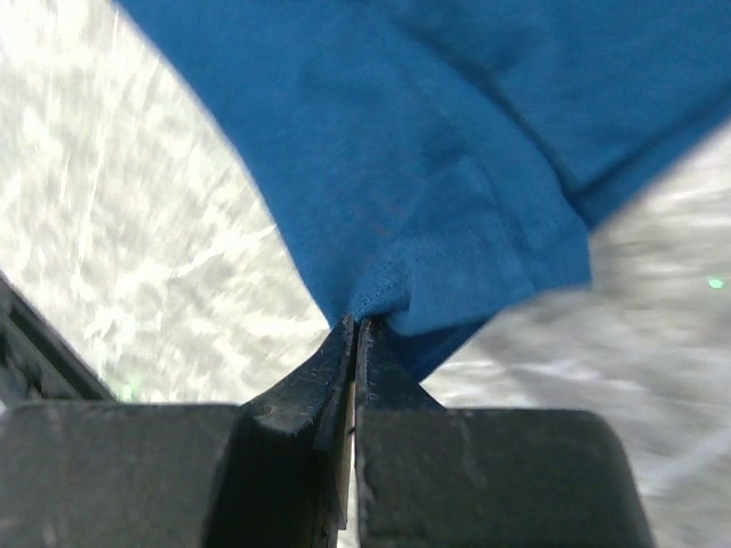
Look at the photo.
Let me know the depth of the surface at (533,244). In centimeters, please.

14.6 centimetres from the camera.

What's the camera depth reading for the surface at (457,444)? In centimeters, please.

Approximately 3.2 centimetres.

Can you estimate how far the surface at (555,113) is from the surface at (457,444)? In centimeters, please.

About 13.2 centimetres.

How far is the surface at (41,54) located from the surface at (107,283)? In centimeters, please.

That's roughly 12.6 centimetres.

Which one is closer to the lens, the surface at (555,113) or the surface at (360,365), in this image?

Should be the surface at (360,365).

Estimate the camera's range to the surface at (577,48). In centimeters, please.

Its depth is about 13.1 centimetres.

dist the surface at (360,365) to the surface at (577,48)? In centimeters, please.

Estimated: 11.1 centimetres.

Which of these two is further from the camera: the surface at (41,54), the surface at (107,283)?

It's the surface at (107,283).

